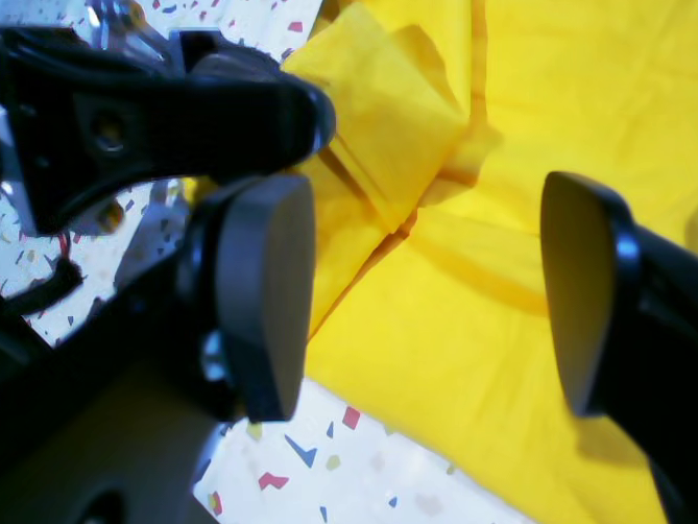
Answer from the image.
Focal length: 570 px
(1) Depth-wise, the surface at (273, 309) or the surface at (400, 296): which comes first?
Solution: The surface at (273, 309)
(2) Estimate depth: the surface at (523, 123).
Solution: 251 mm
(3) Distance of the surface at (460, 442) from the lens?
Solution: 247 mm
